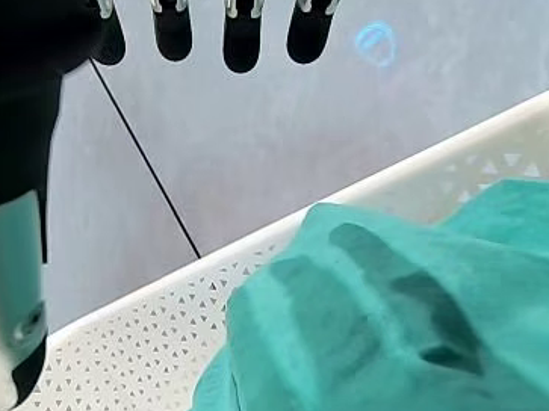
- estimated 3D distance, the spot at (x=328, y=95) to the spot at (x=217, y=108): 0.131 m
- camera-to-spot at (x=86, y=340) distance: 0.277 m
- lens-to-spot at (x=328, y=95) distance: 0.567 m
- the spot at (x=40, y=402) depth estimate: 0.268 m
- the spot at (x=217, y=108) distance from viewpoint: 0.542 m
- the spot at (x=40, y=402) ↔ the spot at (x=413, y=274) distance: 0.244 m
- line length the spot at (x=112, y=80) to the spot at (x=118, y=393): 0.377 m
